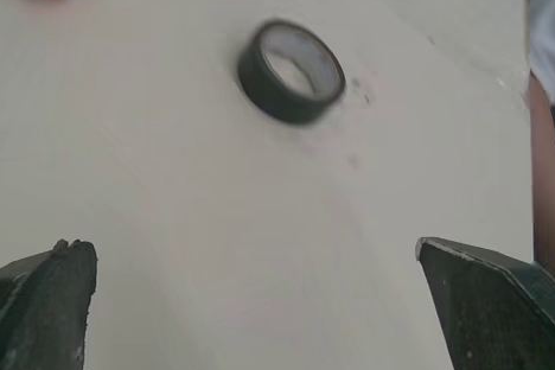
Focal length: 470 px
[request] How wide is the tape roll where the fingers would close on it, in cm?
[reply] 4.6 centimeters
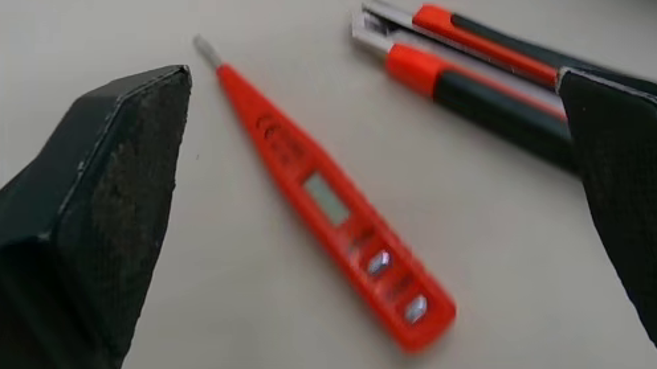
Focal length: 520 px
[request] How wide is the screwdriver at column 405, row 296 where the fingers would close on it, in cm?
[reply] 1.9 centimeters
